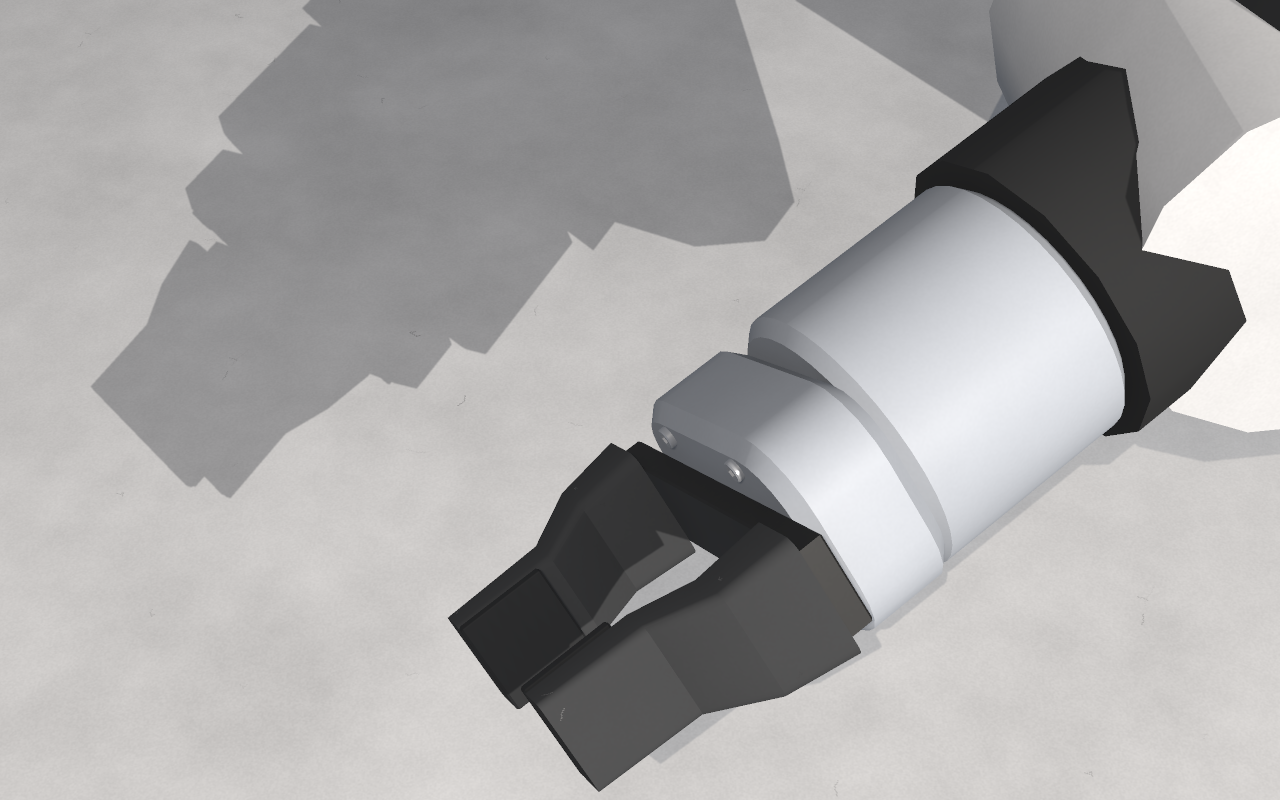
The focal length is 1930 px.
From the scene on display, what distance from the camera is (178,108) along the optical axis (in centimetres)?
71.3

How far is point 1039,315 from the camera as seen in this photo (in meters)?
0.384

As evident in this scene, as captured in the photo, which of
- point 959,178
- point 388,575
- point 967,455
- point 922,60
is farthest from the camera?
point 922,60

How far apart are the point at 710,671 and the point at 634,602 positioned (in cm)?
18.0

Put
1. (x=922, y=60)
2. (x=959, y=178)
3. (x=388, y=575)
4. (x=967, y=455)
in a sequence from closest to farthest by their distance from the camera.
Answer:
(x=967, y=455), (x=959, y=178), (x=388, y=575), (x=922, y=60)

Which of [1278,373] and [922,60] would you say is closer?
[1278,373]

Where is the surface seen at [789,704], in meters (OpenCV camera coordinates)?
(0.040, 0.081, 0.516)

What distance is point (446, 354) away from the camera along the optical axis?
2.020ft

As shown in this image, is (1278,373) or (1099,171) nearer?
(1099,171)

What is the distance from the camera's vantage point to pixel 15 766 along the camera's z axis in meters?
0.504

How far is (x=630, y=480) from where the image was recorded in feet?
1.391

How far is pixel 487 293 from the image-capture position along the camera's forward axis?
0.637 meters

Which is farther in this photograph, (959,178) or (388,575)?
(388,575)

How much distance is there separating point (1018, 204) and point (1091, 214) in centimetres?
1.5

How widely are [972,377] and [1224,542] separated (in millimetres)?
208

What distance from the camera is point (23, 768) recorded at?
0.504 metres

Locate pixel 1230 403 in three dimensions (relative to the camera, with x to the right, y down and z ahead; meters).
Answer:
(0.129, 0.001, 0.420)

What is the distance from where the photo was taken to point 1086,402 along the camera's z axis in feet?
1.286

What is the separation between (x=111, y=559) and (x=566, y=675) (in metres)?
0.238

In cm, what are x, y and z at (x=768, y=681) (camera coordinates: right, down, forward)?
(2.4, 5.3, 36.0)

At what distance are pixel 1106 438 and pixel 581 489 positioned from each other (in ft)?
0.728

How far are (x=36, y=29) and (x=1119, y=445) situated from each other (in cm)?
44.5

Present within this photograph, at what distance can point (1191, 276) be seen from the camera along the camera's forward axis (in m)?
0.389
